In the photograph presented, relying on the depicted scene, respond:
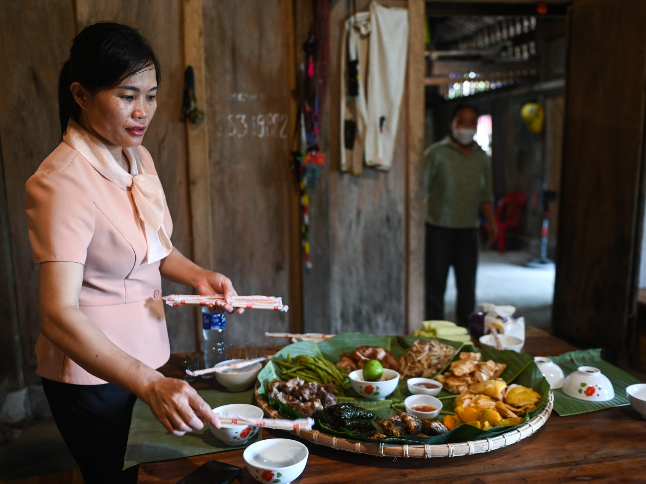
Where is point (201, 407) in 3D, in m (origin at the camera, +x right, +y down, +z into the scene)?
(-0.26, 0.36, 1.13)

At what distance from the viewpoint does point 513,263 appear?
8.77 metres

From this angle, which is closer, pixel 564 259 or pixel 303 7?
pixel 303 7

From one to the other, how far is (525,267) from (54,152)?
26.4 ft

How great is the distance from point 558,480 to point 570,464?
96 millimetres

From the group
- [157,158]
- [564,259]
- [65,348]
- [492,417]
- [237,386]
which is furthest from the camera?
[564,259]

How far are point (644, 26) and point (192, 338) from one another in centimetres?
363

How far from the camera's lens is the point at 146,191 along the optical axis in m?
1.58

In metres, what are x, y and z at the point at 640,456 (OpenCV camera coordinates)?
(0.85, 0.58, 1.44)

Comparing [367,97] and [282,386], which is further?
[367,97]

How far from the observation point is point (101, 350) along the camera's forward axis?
1218 millimetres

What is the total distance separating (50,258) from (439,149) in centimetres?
375

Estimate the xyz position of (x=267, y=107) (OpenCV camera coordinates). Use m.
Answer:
(-0.37, -0.90, 3.50)

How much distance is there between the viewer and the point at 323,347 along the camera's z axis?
2.14m

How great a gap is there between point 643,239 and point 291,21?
3.03 m

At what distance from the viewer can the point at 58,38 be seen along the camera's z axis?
10.2 feet

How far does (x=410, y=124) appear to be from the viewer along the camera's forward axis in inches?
148

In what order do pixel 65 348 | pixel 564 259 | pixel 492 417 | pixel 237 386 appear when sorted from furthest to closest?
pixel 564 259 > pixel 237 386 > pixel 492 417 > pixel 65 348

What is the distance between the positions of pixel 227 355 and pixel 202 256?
146 cm

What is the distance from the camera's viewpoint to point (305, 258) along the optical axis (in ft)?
11.9

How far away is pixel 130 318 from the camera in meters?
1.55

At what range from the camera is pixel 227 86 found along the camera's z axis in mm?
3422
